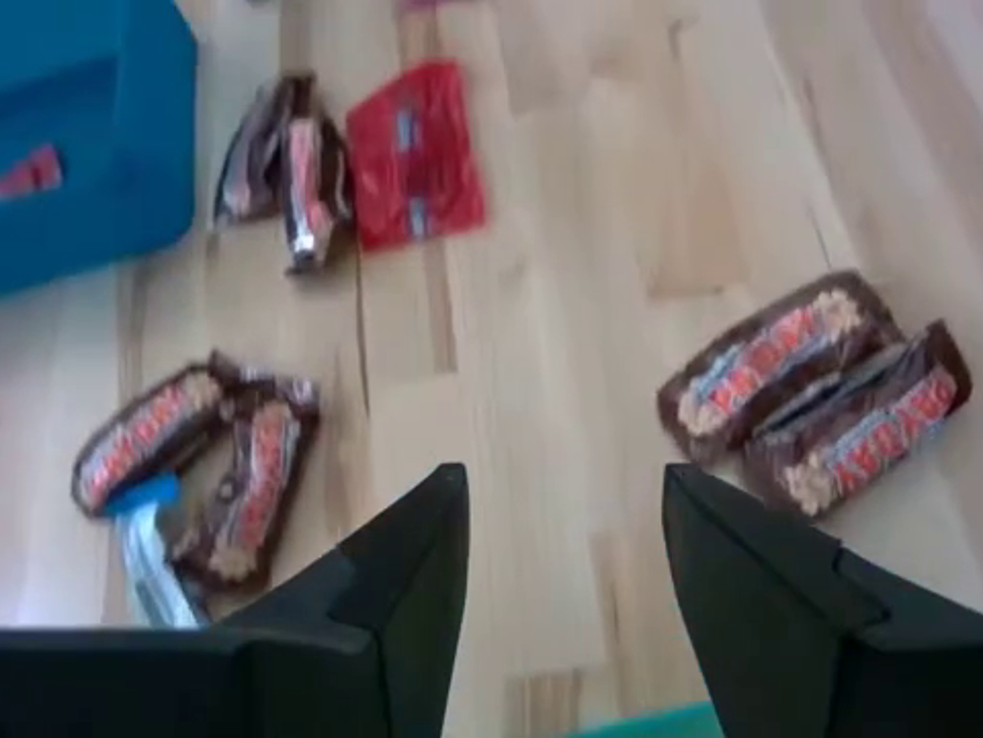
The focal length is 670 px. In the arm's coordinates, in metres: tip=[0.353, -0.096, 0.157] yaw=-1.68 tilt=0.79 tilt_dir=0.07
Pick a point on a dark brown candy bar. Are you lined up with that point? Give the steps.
Dark brown candy bar: at (814, 462)
Spot straight below the gripper: (614, 596)
Offset right in the image ≈ 0.073 m
Offset up in the image ≈ 0.040 m
Image right, in the arm's axes = (cos(yaw), sin(yaw)) = (cos(-1.68), sin(-1.68)) = (-0.109, -0.994)
Image up, in the arm's axes = (-sin(yaw), cos(yaw)) = (0.994, -0.109)
Move = offset right × image right + offset up × image up = 0.073 × (-0.109, -0.994) + 0.040 × (0.994, -0.109) = (0.032, -0.077) m
New position = tip + move = (0.353, -0.096) + (0.032, -0.077) = (0.385, -0.173) m
Distance to move = √(0.032² + (-0.077)²) = 0.083 m
Lined up (within 0.02 m)? 0.083 ≥ 0.02, so no
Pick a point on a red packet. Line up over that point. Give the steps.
Red packet: at (408, 126)
Spot straight below the gripper: (614, 596)
Offset right in the image ≈ -0.088 m
Offset up in the image ≈ 0.232 m
Image right, in the arm's axes = (cos(yaw), sin(yaw)) = (cos(-1.68), sin(-1.68)) = (-0.109, -0.994)
Image up, in the arm's axes = (-sin(yaw), cos(yaw)) = (0.994, -0.109)
Move = offset right × image right + offset up × image up = -0.088 × (-0.109, -0.994) + 0.232 × (0.994, -0.109) = (0.240, 0.062) m
New position = tip + move = (0.353, -0.096) + (0.240, 0.062) = (0.593, -0.034) m
Distance to move = √(0.240² + 0.062²) = 0.248 m
Lined up already (within 0.02 m)? 0.248 ≥ 0.02, so no
